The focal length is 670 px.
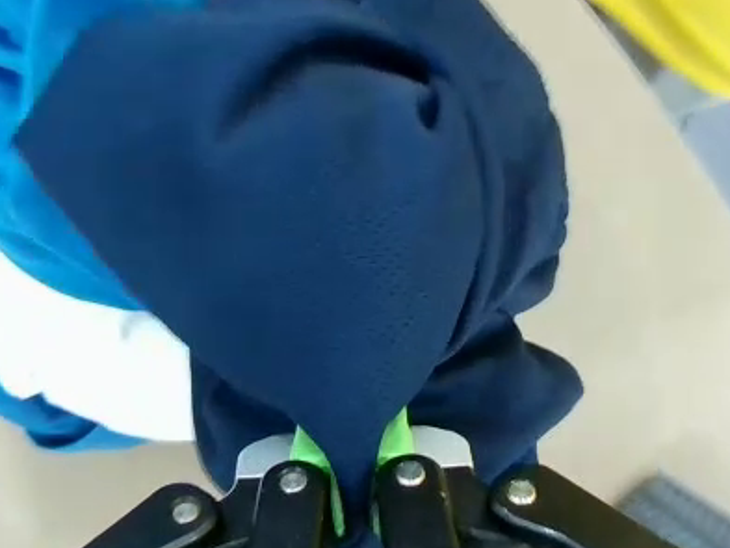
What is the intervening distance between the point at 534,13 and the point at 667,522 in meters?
0.304

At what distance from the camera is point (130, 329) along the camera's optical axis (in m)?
0.263

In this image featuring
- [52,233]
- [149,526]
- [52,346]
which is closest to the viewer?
[149,526]

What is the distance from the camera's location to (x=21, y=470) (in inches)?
14.26

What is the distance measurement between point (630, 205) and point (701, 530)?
193 millimetres

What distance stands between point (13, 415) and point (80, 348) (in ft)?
0.236

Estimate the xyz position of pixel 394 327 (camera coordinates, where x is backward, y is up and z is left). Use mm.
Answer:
(-122, -10, -5)

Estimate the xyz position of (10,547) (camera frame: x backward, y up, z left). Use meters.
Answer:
(-0.369, -0.178, 0.227)

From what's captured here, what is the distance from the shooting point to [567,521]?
0.312ft

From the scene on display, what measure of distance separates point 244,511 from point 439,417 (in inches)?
2.42

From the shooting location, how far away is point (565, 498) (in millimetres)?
100

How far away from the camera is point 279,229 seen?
0.397 ft

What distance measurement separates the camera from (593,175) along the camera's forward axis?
0.367 meters

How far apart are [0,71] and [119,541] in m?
0.193

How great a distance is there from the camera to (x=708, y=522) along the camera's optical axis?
33.0 cm

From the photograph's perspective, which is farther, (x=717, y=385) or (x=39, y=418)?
(x=717, y=385)

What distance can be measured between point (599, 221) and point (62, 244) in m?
0.283

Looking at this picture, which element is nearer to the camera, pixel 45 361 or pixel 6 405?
pixel 45 361

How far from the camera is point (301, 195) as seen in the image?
12.0cm

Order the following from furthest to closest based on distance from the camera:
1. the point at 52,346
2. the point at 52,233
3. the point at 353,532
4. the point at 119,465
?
the point at 119,465 → the point at 52,346 → the point at 52,233 → the point at 353,532

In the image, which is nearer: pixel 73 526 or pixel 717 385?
pixel 73 526

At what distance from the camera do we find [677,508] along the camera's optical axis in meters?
0.363

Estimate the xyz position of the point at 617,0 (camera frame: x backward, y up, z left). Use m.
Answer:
(-0.454, 0.203, -0.189)
